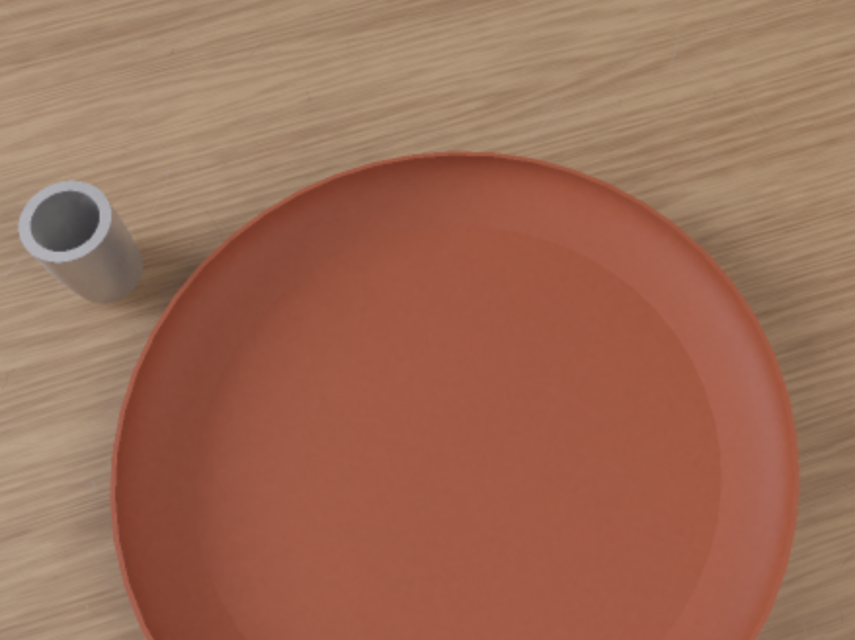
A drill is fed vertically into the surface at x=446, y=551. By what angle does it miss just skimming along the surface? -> 90 degrees
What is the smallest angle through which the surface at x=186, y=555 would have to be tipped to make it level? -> 20 degrees
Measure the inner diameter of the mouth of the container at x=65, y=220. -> 0.024 m
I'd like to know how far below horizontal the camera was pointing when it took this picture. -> 66 degrees
